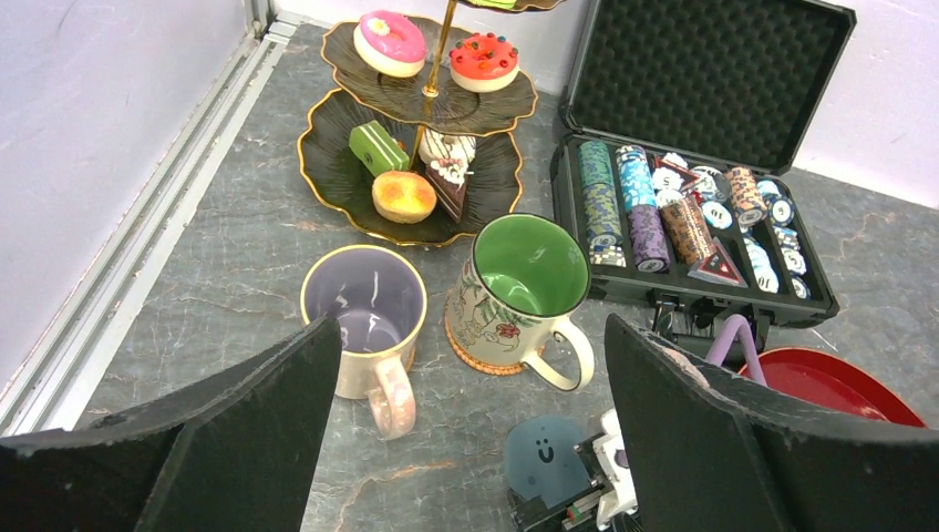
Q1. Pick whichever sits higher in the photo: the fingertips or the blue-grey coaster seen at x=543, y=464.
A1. the fingertips

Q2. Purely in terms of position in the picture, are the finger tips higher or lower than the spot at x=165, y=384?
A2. higher

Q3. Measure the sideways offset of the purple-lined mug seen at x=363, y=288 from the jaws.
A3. 3.5 in to the left

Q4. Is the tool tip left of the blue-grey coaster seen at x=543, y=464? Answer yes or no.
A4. yes

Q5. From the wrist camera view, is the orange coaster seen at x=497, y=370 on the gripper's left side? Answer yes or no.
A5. no

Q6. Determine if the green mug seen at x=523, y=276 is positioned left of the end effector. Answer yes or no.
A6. no

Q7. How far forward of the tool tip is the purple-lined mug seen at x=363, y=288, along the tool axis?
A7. 6.1 in

